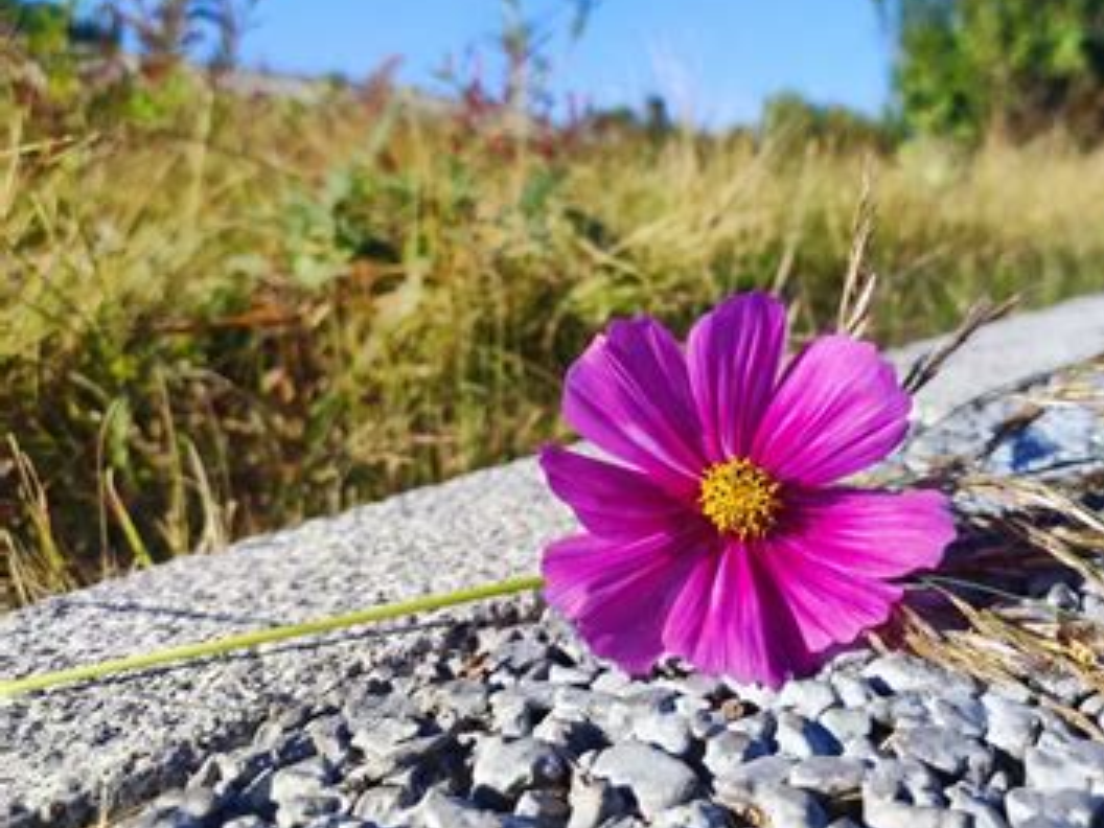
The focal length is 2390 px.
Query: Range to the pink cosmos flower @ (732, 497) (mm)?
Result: 417 mm
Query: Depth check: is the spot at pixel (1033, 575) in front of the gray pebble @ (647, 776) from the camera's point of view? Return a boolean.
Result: false
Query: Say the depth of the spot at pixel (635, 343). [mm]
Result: 419 mm
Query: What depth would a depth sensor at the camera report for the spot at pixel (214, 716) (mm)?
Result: 393 mm
